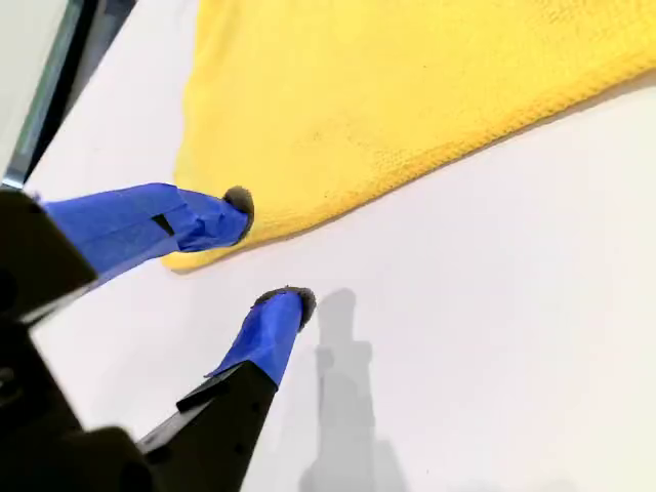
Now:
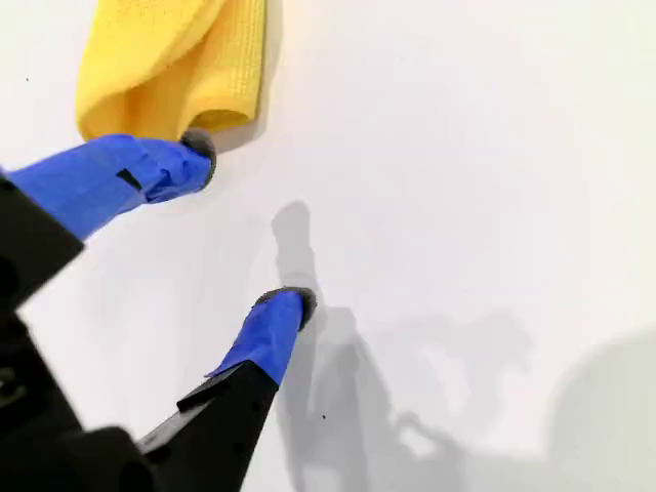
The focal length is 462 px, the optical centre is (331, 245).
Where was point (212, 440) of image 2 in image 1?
on the gripper
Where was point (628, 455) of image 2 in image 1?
out of view
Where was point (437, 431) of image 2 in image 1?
out of view
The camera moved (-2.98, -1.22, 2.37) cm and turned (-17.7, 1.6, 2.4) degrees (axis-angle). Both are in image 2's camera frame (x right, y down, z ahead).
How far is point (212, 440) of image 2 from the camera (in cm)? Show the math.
In image 1: it moves with the camera, so can't triangulate
Estimated depth ≈ 8.2 cm
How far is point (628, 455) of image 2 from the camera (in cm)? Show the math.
In image 1: out of view, so can't triangulate
Estimated depth ≈ 11.5 cm
